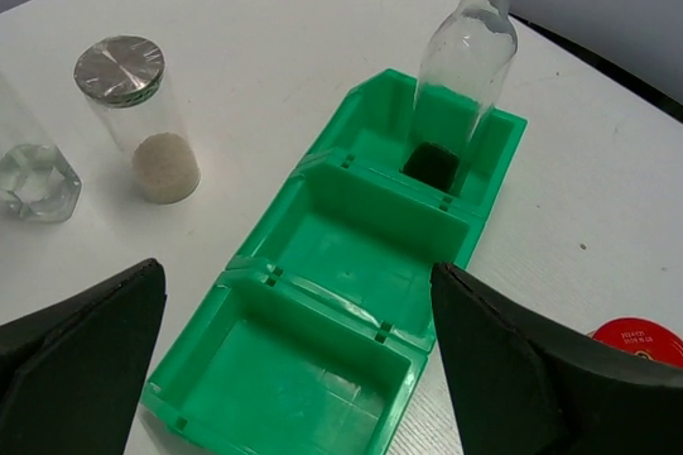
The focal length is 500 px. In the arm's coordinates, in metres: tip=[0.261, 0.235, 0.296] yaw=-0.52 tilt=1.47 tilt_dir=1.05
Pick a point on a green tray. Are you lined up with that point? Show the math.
Green tray: at (294, 367)
Where the gripper would land, going straight down: (311, 437)
Error right in the picture ≈ -0.015 m
Error up in the picture ≈ 0.054 m
Picture right, in the arm's axes = (cos(yaw), sin(yaw)) = (cos(-0.52), sin(-0.52)) = (0.868, -0.497)
Picture up, in the arm's axes = (-sin(yaw), cos(yaw)) = (0.497, 0.868)
Move = error right · picture right + error up · picture up = -0.015 · (0.868, -0.497) + 0.054 · (0.497, 0.868) = (0.014, 0.054) m
New position = tip + move = (0.261, 0.235) + (0.014, 0.054) = (0.275, 0.289) m
Distance to move = √(0.014² + 0.054²) = 0.056 m
Lined up (within 0.02 m)? 0.056 ≥ 0.02, so no
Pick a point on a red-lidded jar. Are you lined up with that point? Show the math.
Red-lidded jar: at (641, 338)
Where the gripper would land, going straight down: (311, 437)
Error right in the picture ≈ 0.196 m
Error up in the picture ≈ 0.032 m
Picture right, in the arm's axes = (cos(yaw), sin(yaw)) = (cos(-0.52), sin(-0.52)) = (0.868, -0.497)
Picture up, in the arm's axes = (-sin(yaw), cos(yaw)) = (0.497, 0.868)
Move = error right · picture right + error up · picture up = 0.196 · (0.868, -0.497) + 0.032 · (0.497, 0.868) = (0.186, -0.070) m
New position = tip + move = (0.261, 0.235) + (0.186, -0.070) = (0.447, 0.165) m
Distance to move = √(0.186² + (-0.070)²) = 0.199 m
Lined up (within 0.02 m)? 0.199 ≥ 0.02, so no
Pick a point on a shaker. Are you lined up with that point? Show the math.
Shaker: at (120, 72)
Where the gripper would land, going straight down: (311, 437)
Error right in the picture ≈ -0.147 m
Error up in the picture ≈ 0.231 m
Picture right, in the arm's axes = (cos(yaw), sin(yaw)) = (cos(-0.52), sin(-0.52)) = (0.868, -0.497)
Picture up, in the arm's axes = (-sin(yaw), cos(yaw)) = (0.497, 0.868)
Move = error right · picture right + error up · picture up = -0.147 · (0.868, -0.497) + 0.231 · (0.497, 0.868) = (-0.013, 0.274) m
New position = tip + move = (0.261, 0.235) + (-0.013, 0.274) = (0.248, 0.509) m
Distance to move = √((-0.013)² + 0.274²) = 0.274 m
Lined up (within 0.02 m)? 0.274 ≥ 0.02, so no
